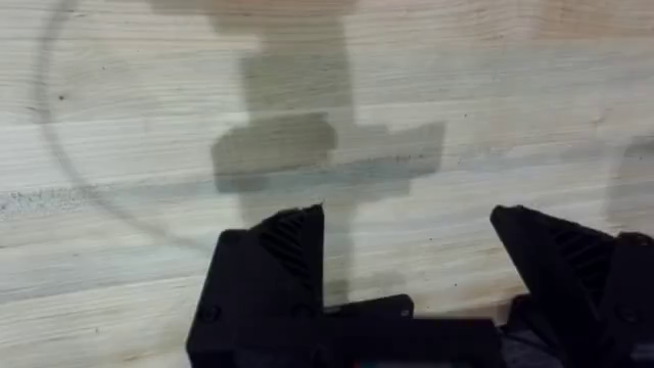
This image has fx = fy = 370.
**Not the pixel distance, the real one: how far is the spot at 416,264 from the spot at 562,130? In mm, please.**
187 millimetres

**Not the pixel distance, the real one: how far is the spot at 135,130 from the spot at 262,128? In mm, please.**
90 millimetres

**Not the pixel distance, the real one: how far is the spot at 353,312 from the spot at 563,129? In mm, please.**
266 millimetres

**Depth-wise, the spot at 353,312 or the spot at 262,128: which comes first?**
the spot at 262,128

